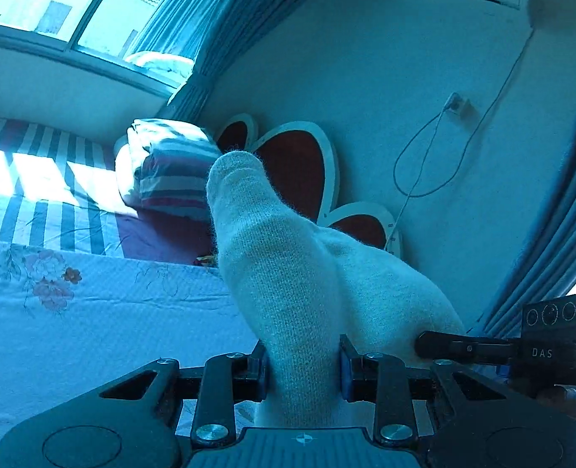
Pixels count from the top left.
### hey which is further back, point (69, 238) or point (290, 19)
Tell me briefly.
As for point (69, 238) and point (290, 19), the farther away is point (290, 19).

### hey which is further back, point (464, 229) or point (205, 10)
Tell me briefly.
As for point (464, 229) and point (205, 10), the farther away is point (205, 10).

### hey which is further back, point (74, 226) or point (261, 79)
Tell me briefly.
As for point (74, 226) and point (261, 79), the farther away is point (261, 79).

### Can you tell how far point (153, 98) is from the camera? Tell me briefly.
Relative to the camera, point (153, 98) sits at a depth of 161 centimetres.

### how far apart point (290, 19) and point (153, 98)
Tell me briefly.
As the crow flies, point (290, 19) to point (153, 98) is 98 centimetres.

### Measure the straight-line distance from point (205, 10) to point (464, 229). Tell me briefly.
The straight-line distance between point (205, 10) and point (464, 229) is 219 centimetres.

